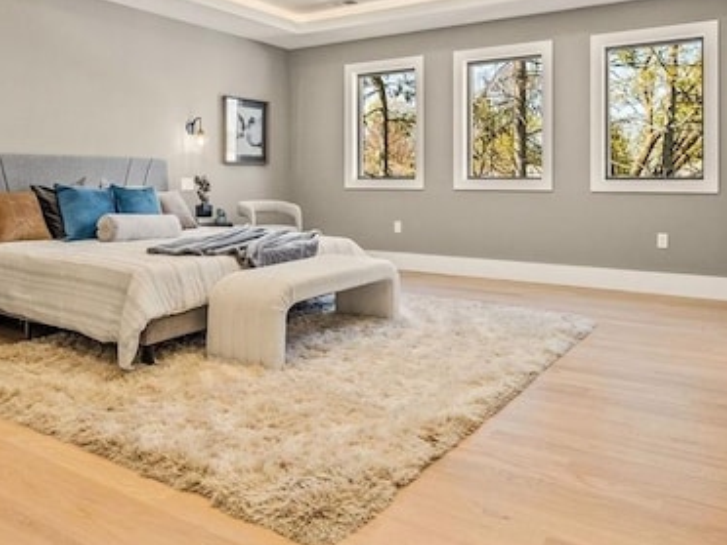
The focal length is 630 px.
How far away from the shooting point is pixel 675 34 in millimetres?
5179

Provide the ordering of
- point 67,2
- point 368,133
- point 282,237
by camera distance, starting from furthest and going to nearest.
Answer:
point 368,133
point 67,2
point 282,237

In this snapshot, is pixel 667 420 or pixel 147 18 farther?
pixel 147 18

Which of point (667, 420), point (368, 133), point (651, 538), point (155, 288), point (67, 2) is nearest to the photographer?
point (651, 538)

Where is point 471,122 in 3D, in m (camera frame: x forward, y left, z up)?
(6.40, -1.13, 1.58)

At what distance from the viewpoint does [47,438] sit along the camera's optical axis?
2555 mm

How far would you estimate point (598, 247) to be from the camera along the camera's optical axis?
5773mm

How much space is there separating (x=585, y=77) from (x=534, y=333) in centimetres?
285

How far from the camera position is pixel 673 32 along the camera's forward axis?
518 centimetres

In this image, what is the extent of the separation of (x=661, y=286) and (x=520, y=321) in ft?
6.35

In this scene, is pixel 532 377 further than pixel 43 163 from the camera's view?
No

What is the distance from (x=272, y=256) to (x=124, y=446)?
170cm

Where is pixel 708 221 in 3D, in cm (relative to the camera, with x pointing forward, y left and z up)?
(526, -289, 44)

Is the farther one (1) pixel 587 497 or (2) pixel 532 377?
(2) pixel 532 377

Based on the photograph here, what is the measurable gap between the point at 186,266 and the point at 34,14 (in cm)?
292

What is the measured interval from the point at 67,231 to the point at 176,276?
62.0 inches

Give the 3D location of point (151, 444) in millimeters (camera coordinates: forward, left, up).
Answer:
(2416, 791, -630)

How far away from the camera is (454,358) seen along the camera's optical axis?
3.52 meters

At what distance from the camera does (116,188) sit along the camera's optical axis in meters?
4.85

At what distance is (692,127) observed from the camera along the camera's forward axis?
17.4ft

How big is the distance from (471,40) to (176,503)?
5.43 meters

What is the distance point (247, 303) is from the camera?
3.39m

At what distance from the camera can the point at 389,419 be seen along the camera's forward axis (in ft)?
8.82
